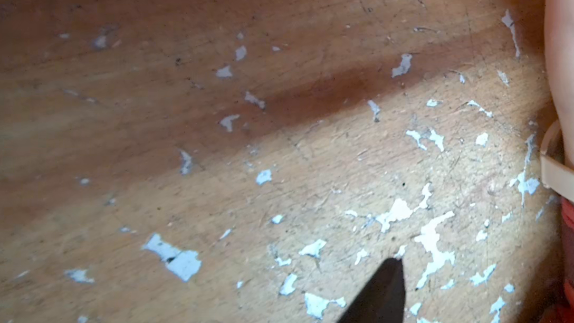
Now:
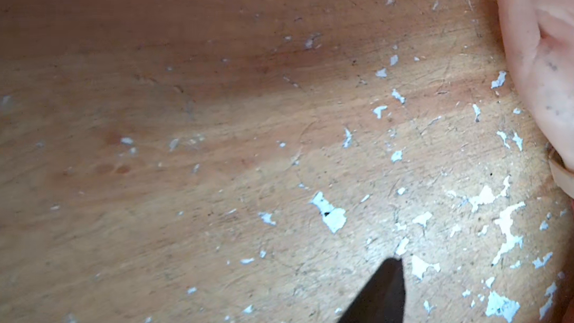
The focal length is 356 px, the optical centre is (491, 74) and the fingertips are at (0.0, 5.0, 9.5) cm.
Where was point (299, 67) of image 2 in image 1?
[91, 76]
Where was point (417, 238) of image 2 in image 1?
[308, 272]
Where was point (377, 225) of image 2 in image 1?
[249, 264]
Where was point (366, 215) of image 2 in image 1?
[231, 253]
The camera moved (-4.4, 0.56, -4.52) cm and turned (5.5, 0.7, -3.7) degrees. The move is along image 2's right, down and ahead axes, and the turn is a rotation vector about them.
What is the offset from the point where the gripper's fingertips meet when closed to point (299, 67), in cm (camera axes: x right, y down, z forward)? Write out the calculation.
In image 1: (91, 76)
Lens distortion: small
With the camera's turn undone = (91, 76) rotated by (-5.5, -0.7, 3.7) degrees = (80, 84)
Shift in x = 80 - 299 = -219 px
Pixels from centre = 80 - 491 = -411 px
Depth = (focal length × move right - pixels from centre × move ahead) / shift = (356 × (-4.4) - (-411) × (-4.52)) / (-219) = (-1566.4 - 1857.72) / (-219) = -3424.12 / (-219) = 15.6 cm
Right of the camera = (x - centre x) × depth / focal length = (299 - 491) × 15.6 / 356 = -8.4 cm
Down from the camera = (y - centre y) × depth / focal length = (67 - 74) × 15.6 / 356 = -0.3 cm
Offset = (right, down, depth) - fingertips = (-8.4, -0.3, 15.6) - (0.0, 5.0, 9.5) = (-8.4, -5.3, 6.1) cm
Between the fingers? no
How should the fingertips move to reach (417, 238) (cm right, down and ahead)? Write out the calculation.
In image 1: (308, 272)
Lens distortion: small
With the camera's turn undone = (308, 272) rotated by (-5.5, -0.7, 3.7) degrees = (277, 307)
Shift in x = 277 - 417 = -140 px
Pixels from centre = 277 - 491 = -214 px
Depth = (focal length × move right - pixels from centre × move ahead) / shift = (356 × (-4.4) - (-214) × (-4.52)) / (-140) = (-1566.4 - 967.28) / (-140) = -2533.68 / (-140) = 18.1 cm
Right of the camera ≈ -3.8 cm
Down from the camera ≈ 7.8 cm
Offset = (right, down, depth) - fingertips = (-3.8, 7.8, 18.1) - (0.0, 5.0, 9.5) = (-3.8, 2.8, 8.6) cm
Between the fingers? no
